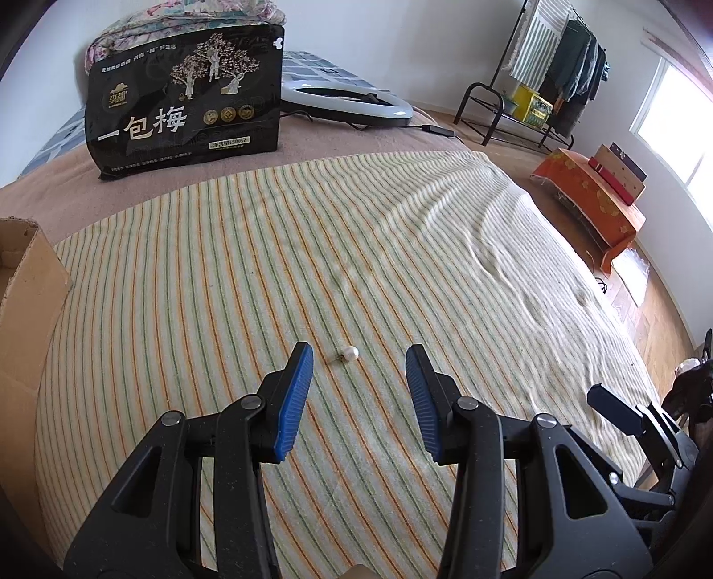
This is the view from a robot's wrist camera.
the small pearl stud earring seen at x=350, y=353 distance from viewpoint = 15.4 centimeters
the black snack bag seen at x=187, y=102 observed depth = 20.3 centimeters
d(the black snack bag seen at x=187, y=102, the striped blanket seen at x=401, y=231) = 26.3 centimeters
